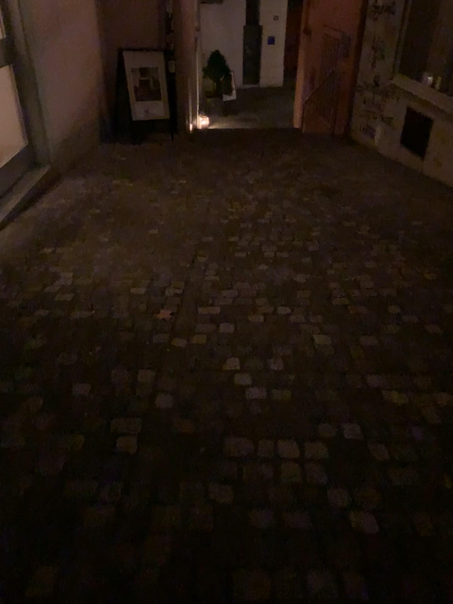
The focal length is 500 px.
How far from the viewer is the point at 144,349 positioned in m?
2.33

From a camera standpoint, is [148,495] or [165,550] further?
[148,495]

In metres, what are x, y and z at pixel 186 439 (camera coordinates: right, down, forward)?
(-0.14, 0.52, 1.82)

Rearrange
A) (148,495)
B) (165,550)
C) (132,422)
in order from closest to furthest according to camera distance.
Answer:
(165,550) → (148,495) → (132,422)

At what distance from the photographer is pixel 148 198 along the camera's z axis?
14.8 ft

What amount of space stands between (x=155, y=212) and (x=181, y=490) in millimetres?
2928

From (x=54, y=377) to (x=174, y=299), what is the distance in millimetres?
897

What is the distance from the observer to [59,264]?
10.5 ft

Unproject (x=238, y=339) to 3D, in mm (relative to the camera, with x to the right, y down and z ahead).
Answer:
(62, 214, 2408)

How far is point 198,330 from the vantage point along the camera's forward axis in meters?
2.49

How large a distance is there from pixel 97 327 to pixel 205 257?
109 centimetres

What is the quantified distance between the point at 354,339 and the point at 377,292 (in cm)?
57

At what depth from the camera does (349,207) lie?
4277mm

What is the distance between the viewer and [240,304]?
273 cm

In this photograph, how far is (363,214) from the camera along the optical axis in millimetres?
4113

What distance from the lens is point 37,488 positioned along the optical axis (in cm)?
157

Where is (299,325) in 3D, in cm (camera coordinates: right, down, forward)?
(37, 15, 252)

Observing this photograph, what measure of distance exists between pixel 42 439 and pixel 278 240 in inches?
91.0

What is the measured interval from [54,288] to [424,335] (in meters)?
2.03

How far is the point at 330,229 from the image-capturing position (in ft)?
12.6

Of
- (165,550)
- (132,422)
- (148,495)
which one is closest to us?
(165,550)
